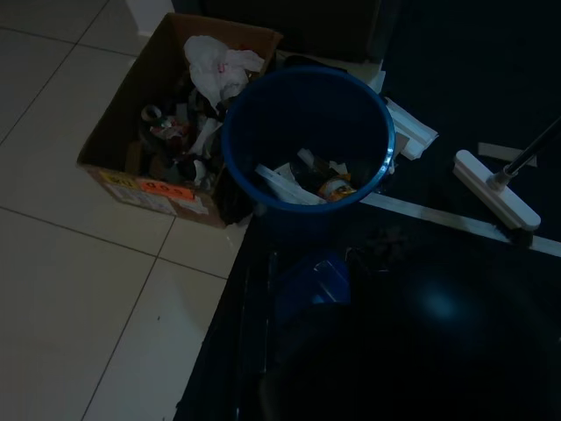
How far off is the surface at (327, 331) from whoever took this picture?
Maybe 8.3 cm.
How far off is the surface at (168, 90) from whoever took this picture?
Maybe 76.7 cm.
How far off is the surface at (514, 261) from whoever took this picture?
Maybe 63.8 cm.
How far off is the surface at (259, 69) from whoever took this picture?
Maybe 72.5 cm.
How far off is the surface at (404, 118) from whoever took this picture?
Maybe 74.2 cm.
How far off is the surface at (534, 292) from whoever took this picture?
Maybe 61.5 cm.
